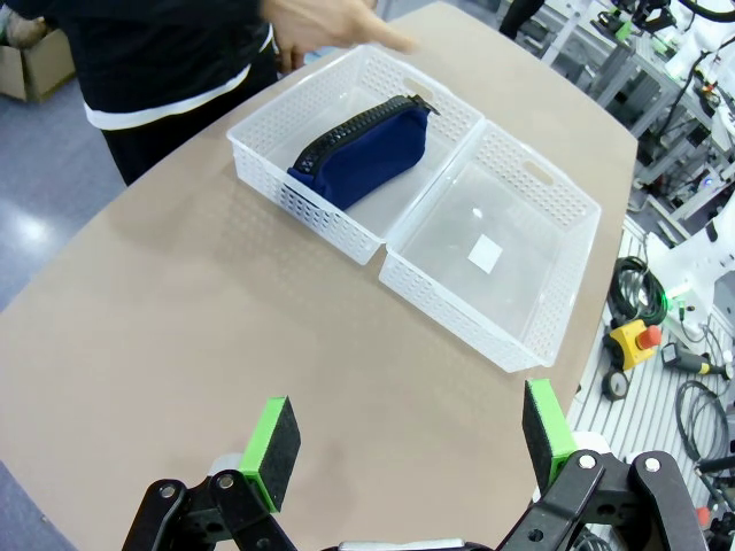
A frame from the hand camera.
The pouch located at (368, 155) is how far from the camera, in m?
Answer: 0.478 meters.
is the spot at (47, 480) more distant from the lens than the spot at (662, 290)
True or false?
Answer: False
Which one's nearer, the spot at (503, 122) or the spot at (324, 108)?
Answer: Pretty sure it's the spot at (324, 108).
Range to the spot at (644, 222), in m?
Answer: It's 2.128 meters away.
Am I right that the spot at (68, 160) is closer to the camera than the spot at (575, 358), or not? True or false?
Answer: False
